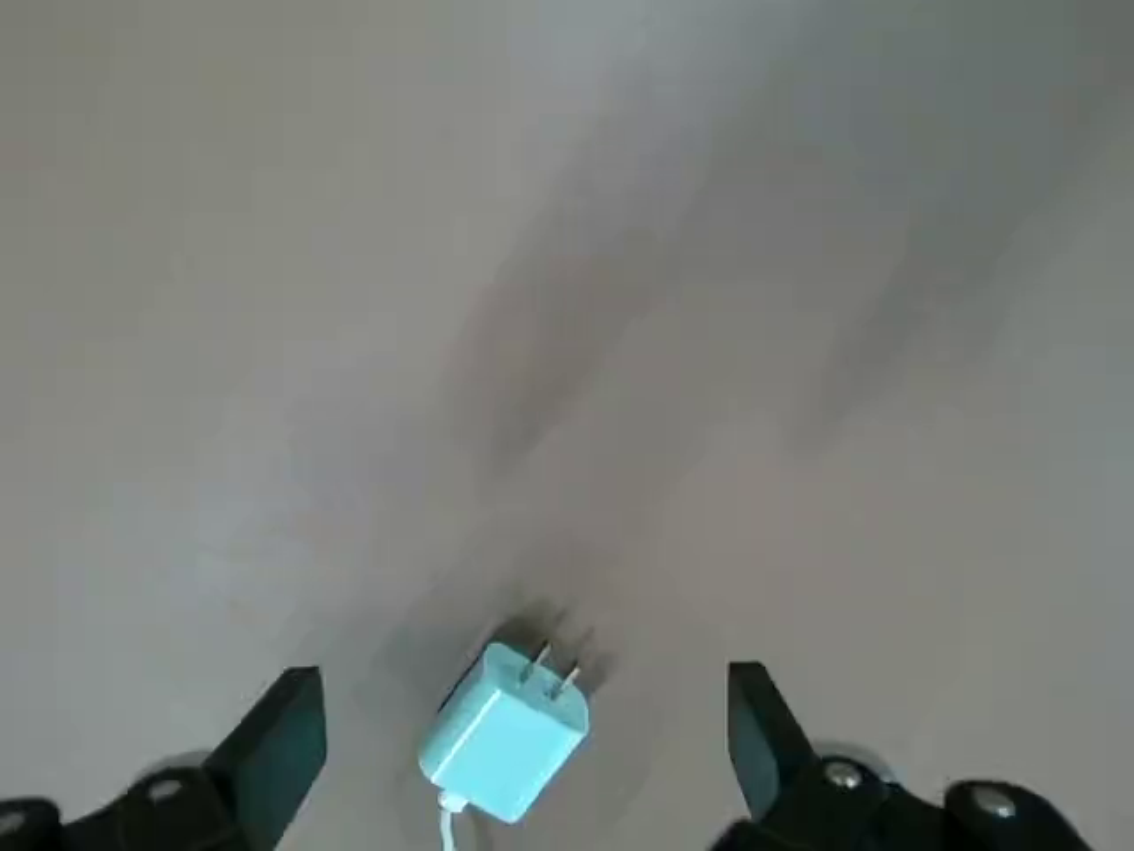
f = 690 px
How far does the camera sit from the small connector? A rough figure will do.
It's about 22 cm away.
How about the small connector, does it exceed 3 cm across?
Yes.
